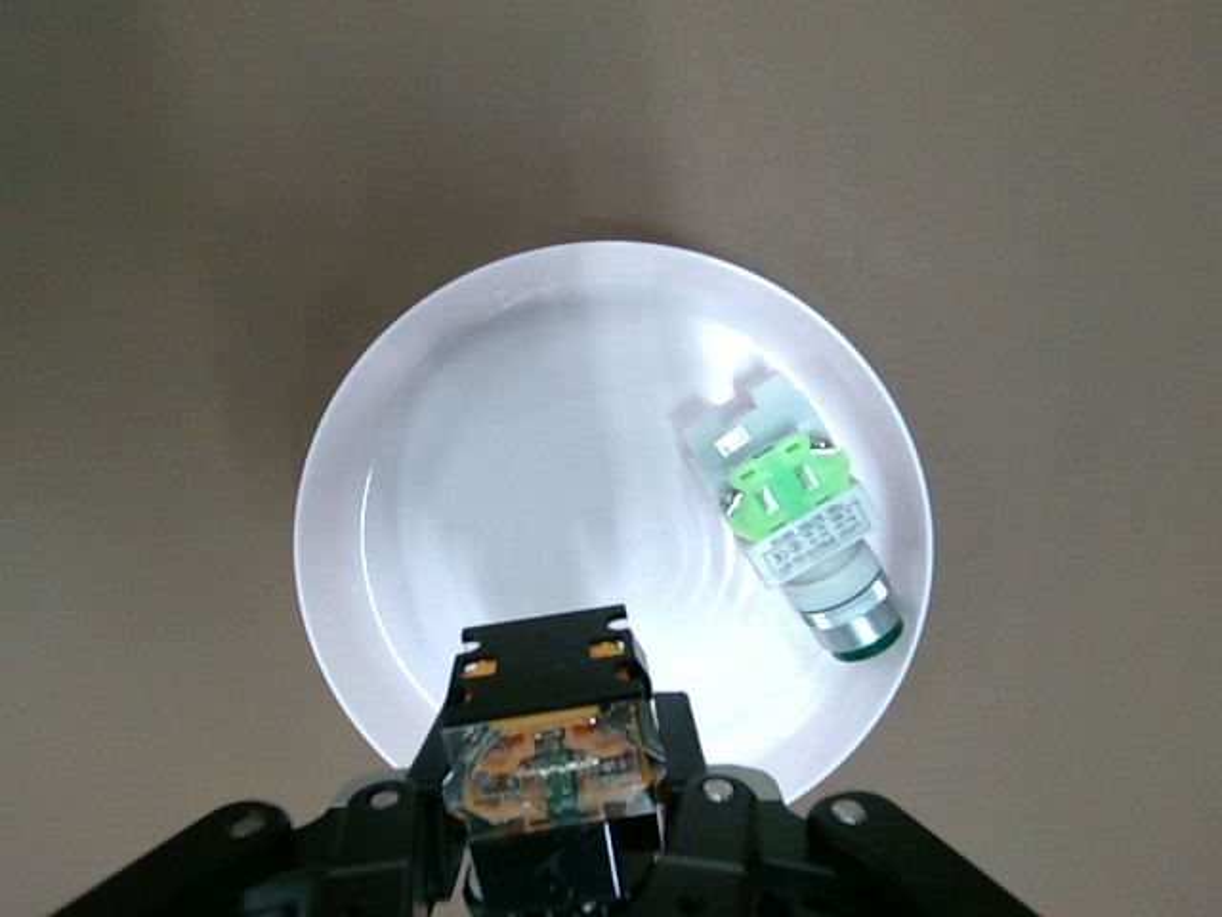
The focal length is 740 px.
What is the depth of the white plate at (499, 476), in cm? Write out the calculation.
Actual size: about 17.9 cm
Opposite edges: (302, 486), (930, 538)
Size in pixels = sqrt((930 - 302)^2 + (538 - 486)^2) = 630 px
Depth = focal length * actual size / size in pixels = 740 * 17.9 / 630 = 21.0 cm
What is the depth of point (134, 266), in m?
0.22
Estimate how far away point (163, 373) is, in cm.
22.3
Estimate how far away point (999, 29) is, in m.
0.20
